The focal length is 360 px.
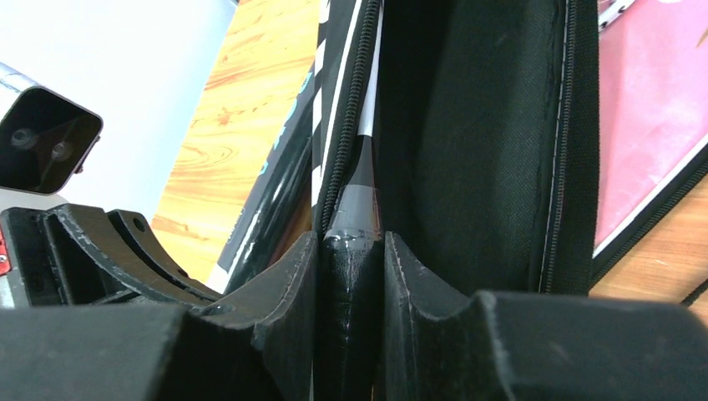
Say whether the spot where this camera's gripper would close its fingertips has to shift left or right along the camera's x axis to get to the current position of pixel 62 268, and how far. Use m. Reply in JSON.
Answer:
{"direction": "left", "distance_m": 0.094}

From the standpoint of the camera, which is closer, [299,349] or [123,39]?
[299,349]

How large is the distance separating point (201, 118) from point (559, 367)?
650mm

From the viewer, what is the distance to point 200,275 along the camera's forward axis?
44.3 cm

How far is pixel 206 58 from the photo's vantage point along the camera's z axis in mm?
669

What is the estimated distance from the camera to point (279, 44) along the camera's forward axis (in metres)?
0.53

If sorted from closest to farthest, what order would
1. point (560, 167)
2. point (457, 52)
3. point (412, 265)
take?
point (412, 265) → point (560, 167) → point (457, 52)

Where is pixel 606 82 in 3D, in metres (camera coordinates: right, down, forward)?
(0.161, -0.073, 0.222)

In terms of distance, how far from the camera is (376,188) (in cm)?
13.2

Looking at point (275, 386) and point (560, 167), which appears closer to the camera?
point (275, 386)

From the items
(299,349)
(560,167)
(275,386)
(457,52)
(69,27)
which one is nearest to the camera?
(275,386)

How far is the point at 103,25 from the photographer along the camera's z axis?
0.55m

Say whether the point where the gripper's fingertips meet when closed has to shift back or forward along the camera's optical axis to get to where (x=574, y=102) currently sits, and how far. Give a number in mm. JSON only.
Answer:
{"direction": "forward", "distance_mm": 21}

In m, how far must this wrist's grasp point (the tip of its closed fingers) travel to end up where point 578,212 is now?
0.12

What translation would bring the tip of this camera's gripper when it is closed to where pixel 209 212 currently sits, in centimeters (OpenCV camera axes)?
(-18.4, 0.1, 33.3)

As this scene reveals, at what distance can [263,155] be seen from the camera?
45.4cm

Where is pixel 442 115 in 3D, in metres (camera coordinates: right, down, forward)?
(0.051, -0.046, 0.197)

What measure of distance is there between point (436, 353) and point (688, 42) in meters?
0.26

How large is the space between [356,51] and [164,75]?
1.961 ft

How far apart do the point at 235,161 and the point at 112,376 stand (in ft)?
1.58

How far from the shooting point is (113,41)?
556mm

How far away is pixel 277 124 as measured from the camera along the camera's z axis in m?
0.46

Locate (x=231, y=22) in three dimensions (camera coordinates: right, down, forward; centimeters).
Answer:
(-22.4, -33.1, 67.1)

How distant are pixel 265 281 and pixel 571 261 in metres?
0.15

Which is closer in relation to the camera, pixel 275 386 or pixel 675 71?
pixel 275 386

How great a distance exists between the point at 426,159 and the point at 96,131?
0.17 meters

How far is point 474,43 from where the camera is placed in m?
0.19
